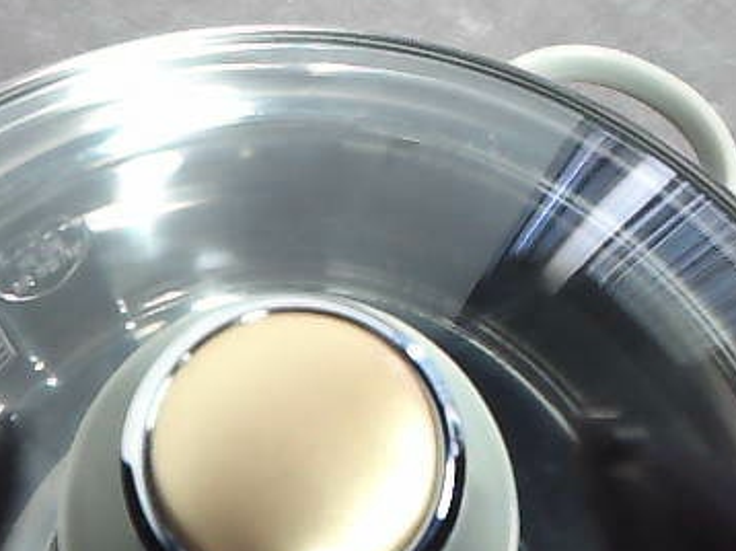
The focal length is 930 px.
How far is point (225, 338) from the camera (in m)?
0.13
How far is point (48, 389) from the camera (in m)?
0.23
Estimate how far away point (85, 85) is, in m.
0.22
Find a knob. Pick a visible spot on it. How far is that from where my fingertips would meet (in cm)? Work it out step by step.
Where the fingertips would meet: pixel (302, 436), depth ~ 13.3 cm
Knob: pixel (295, 475), depth ~ 12.4 cm
Ahead = object depth - fingertip depth = 12.4 - 13.3 = -0.9 cm
Right of the fingertips ~ -0.1 cm
Down from the fingertips ~ 0.3 cm
Straight-line distance = sqrt(ahead**2 + right**2 + down**2) = sqrt((-0.9)**2 + (-0.1)**2 + 0.3**2) = 1.0 cm
